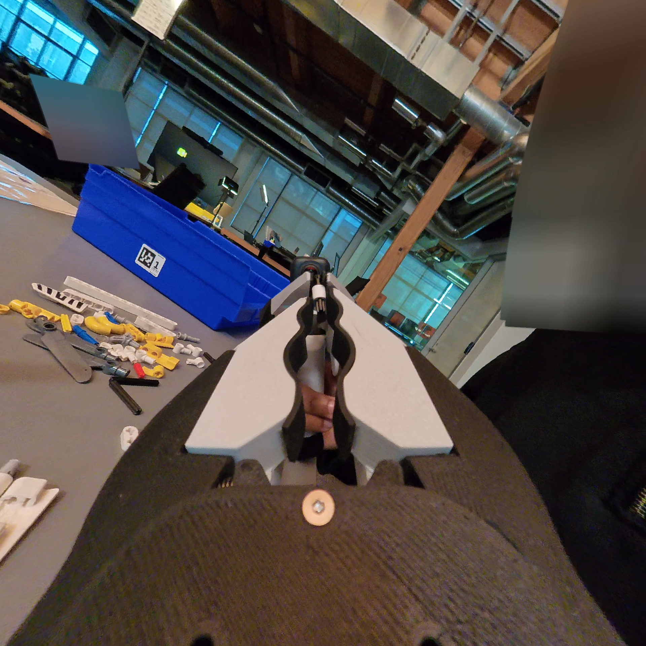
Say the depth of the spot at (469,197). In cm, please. 292.3 cm
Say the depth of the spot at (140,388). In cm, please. 19.4 cm
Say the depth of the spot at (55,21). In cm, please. 486.4 cm
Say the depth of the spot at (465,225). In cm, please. 369.4 cm
